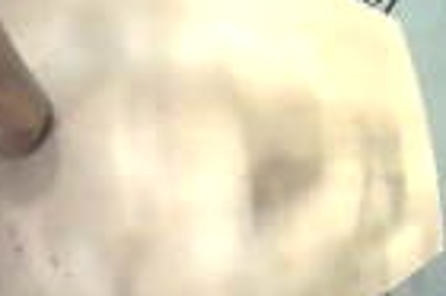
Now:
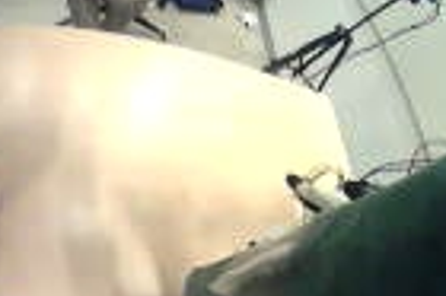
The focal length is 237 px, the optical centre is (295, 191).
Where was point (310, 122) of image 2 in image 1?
[382, 39]
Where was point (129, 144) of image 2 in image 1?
[202, 52]
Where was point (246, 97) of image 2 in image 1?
[318, 11]
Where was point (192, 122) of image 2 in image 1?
[266, 32]
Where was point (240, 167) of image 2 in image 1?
[317, 80]
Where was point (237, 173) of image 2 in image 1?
[314, 86]
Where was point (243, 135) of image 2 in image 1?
[318, 48]
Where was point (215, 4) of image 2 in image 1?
out of view
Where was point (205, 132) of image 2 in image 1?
[280, 42]
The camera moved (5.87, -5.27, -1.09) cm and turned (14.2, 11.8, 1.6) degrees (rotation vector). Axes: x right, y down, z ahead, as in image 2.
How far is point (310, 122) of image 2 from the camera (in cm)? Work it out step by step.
Match in image 1: (382, 39)
Lens distortion: too large to triangulate
Depth ≈ 73.1 cm
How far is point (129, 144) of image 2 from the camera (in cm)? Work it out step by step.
Match in image 1: (202, 52)
Lens distortion: too large to triangulate
Depth ≈ 34.1 cm
